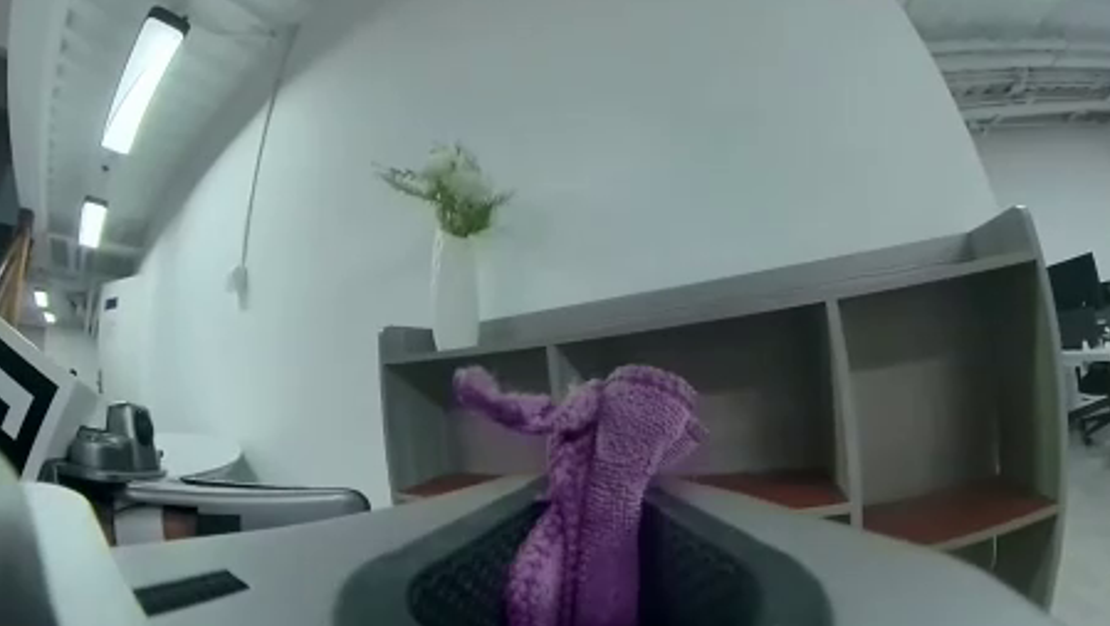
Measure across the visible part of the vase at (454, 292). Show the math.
Physical span ≈ 16.9 cm
Opposite edges: (451, 235), (457, 346)
Span in pixels = √((457 - 451)² + (346 - 235)²) = 111 px
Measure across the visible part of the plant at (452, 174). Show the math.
Physical span ≈ 9.8 cm
Opposite edges: (430, 201), (470, 153)
Span in pixels = √((470 - 430)² + (201 - 153)²) = 62 px
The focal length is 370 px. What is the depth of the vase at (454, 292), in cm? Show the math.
Depth = focal length × physical span / span in pixels = 370 × 16.9 / 111 = 56.3 cm
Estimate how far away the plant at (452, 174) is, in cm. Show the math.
Depth = focal length × physical span / span in pixels = 370 × 9.8 / 62 = 58.5 cm
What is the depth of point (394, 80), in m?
0.862
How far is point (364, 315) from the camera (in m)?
0.754
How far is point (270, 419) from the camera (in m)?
0.864
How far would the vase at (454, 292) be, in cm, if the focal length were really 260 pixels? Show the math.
Depth = focal length × physical span / span in pixels = 260 × 16.9 / 111 = 39.6 cm
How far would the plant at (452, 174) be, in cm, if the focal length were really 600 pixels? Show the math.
Depth = focal length × physical span / span in pixels = 600 × 9.8 / 62 = 94.8 cm
